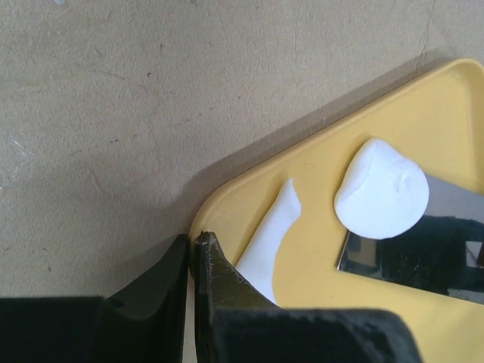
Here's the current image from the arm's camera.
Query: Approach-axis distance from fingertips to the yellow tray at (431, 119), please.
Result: The yellow tray at (431, 119): 0.086 meters.
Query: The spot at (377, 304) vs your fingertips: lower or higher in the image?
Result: The spot at (377, 304) is lower in the image.
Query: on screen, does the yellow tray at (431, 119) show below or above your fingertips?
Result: The yellow tray at (431, 119) appears above the fingertips in the camera image.
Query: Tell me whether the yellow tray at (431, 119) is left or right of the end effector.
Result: Looks like right.
